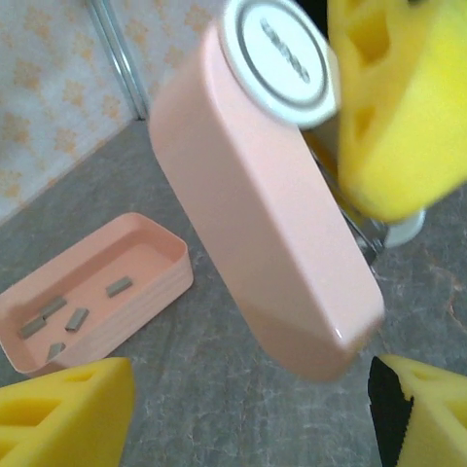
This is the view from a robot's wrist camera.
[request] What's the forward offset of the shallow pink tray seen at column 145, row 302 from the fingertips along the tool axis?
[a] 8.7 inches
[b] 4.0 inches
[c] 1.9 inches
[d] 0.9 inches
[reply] a
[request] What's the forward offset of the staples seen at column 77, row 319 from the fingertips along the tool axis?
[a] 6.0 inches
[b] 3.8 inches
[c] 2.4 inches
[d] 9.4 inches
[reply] d
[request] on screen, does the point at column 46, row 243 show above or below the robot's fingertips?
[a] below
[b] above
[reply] b
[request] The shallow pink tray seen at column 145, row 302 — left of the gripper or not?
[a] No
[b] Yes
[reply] b
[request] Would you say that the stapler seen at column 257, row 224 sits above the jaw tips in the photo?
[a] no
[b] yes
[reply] b
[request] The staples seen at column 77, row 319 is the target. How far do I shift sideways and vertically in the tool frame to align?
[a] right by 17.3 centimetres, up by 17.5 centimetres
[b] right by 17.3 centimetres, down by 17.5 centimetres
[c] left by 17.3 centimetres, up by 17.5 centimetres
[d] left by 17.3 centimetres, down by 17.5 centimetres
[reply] d
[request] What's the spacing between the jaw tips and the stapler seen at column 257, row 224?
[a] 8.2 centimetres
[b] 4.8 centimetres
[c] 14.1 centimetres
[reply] b
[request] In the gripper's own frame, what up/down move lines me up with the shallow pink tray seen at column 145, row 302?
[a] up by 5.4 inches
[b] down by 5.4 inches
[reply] b
